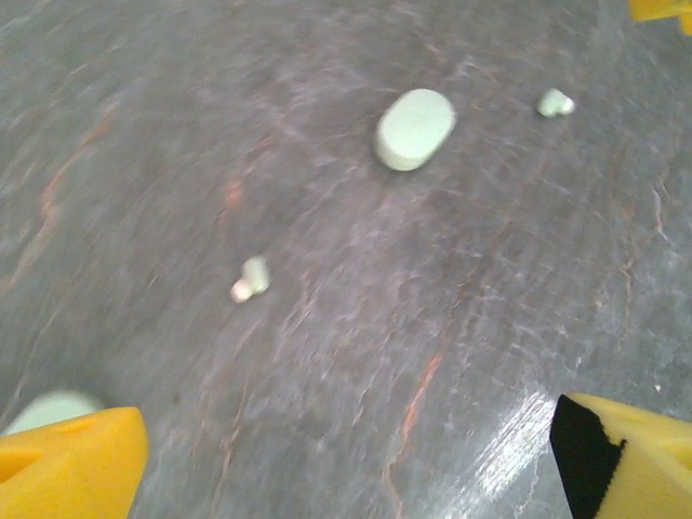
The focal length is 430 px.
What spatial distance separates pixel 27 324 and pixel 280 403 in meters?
0.153

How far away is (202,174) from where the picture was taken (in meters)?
0.281

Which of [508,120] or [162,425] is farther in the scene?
[508,120]

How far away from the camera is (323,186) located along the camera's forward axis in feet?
0.949

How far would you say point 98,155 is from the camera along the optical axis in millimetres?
276

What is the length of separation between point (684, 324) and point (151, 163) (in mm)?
381

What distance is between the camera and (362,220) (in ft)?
0.938

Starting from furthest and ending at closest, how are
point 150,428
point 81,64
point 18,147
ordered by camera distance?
point 81,64, point 18,147, point 150,428

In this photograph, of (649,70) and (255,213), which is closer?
(255,213)

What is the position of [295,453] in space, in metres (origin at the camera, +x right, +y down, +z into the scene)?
(-0.026, 0.110, 0.242)

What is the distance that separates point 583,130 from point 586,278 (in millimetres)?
120

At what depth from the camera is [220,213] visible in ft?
0.903

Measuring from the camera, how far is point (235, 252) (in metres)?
0.270

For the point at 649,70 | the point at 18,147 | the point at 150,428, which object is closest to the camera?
the point at 150,428

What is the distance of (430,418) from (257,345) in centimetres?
11.3

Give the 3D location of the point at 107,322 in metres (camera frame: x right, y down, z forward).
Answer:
(-0.137, 0.037, 0.249)

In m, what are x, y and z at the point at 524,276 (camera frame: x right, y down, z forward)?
(0.126, 0.011, 0.289)

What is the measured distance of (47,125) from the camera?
0.278m

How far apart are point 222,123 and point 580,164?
26.6 cm

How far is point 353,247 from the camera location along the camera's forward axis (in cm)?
28.0

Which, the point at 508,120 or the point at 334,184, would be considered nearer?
the point at 334,184

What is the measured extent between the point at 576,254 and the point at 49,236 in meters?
0.348

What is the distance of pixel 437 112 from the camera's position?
287mm
